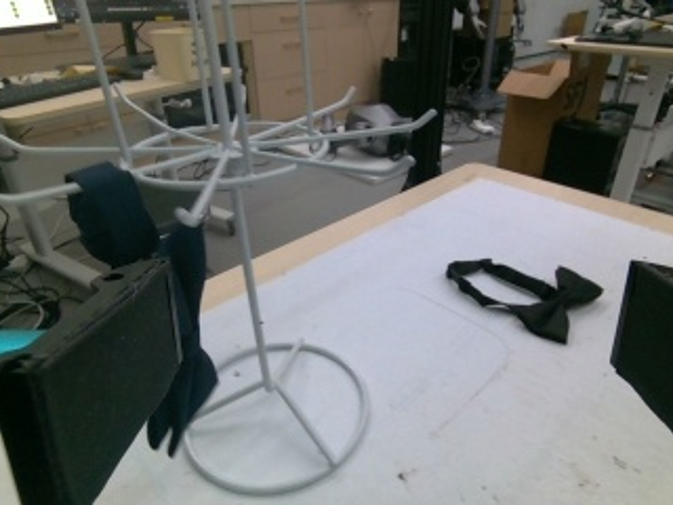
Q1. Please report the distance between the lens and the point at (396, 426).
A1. approximately 0.33 m

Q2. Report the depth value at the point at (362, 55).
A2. approximately 3.31 m

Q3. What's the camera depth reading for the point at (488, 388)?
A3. approximately 0.36 m

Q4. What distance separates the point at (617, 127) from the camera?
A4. approximately 2.01 m

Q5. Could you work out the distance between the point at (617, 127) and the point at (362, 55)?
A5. approximately 1.90 m

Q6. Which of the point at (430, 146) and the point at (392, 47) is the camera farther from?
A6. the point at (392, 47)

